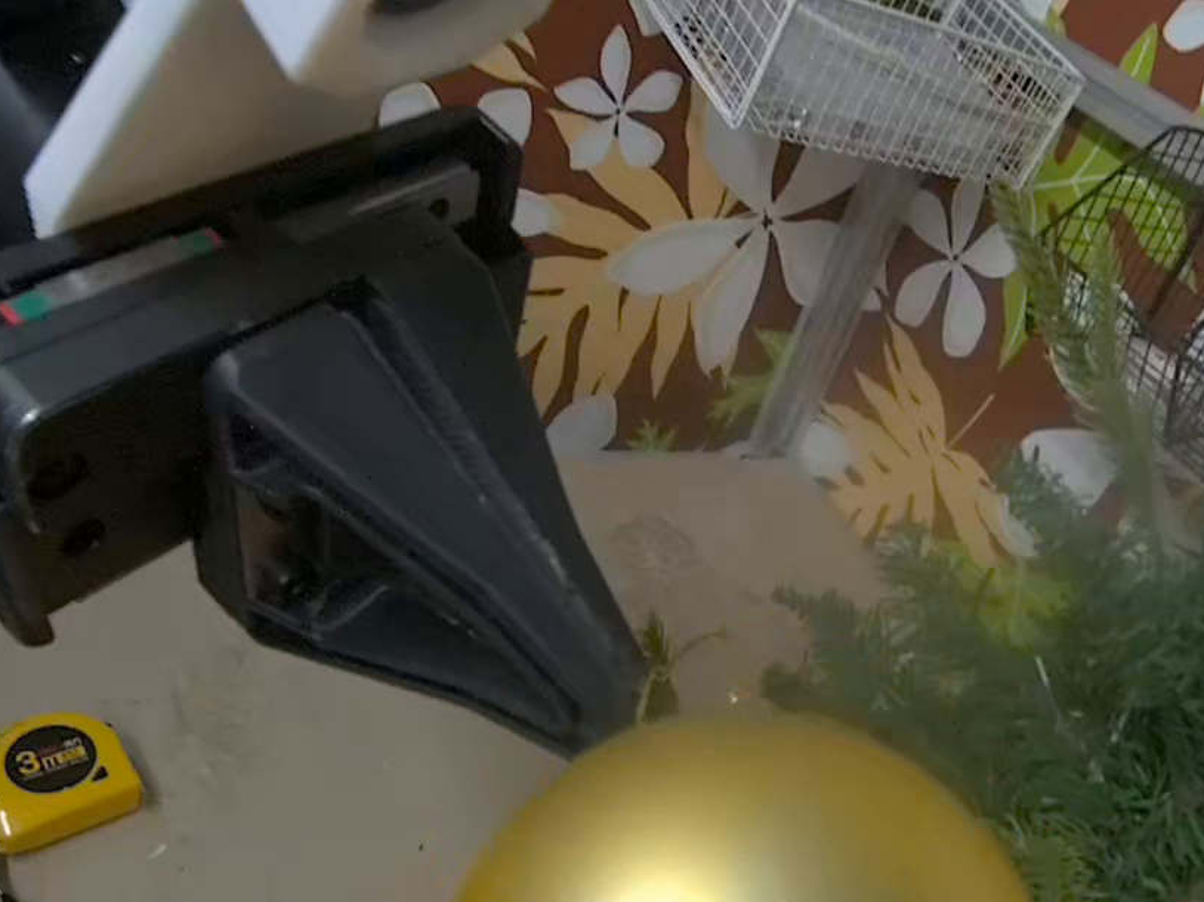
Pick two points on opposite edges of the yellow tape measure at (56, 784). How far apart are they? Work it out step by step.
Physical size ≈ 5.5 cm
Endpoints: (31, 719), (74, 832)
Size in pixels = √((74 - 31)² + (832 - 719)²) = 121 px
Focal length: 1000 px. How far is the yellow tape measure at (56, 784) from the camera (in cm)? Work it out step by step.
Distance = focal length × physical size / size in pixels = 1000 × 5.5 / 121 = 45.5 cm
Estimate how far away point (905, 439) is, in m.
0.892
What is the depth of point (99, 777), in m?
0.455
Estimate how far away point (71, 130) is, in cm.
12.4
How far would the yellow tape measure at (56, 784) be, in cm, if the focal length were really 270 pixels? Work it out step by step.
Distance = focal length × physical size / size in pixels = 270 × 5.5 / 121 = 12.3 cm
